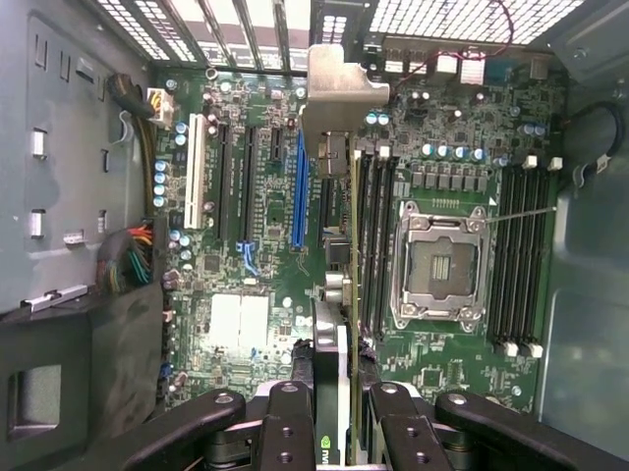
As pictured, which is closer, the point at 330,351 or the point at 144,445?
the point at 144,445

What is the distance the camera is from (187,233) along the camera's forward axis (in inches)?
11.94

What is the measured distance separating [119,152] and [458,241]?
0.26 metres

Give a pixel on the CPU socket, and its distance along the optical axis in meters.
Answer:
[441, 263], 0.310 meters

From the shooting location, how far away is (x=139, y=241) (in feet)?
0.89

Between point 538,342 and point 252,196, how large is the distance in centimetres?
25.5

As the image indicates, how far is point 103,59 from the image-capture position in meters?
0.23

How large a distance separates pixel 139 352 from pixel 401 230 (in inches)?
8.20

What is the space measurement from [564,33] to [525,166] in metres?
0.09

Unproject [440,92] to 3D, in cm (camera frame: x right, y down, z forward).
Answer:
(10.0, -11.6, 30.3)

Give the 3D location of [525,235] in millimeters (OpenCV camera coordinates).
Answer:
(170, -4, 308)

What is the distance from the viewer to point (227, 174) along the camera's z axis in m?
0.30

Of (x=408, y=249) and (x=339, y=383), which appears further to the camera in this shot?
(x=408, y=249)

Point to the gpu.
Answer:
[339, 93]

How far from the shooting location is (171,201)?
0.991 ft

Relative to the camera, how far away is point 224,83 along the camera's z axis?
11.78 inches

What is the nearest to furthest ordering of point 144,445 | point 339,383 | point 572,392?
1. point 144,445
2. point 339,383
3. point 572,392

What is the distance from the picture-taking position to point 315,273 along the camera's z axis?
31.0 cm

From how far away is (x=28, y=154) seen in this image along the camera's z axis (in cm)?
17.7
